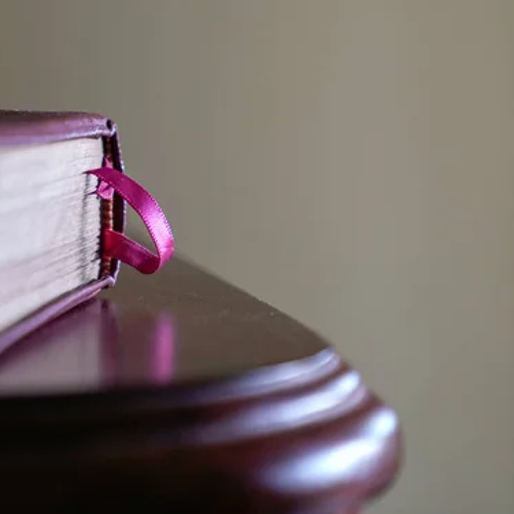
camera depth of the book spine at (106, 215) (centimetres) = 36
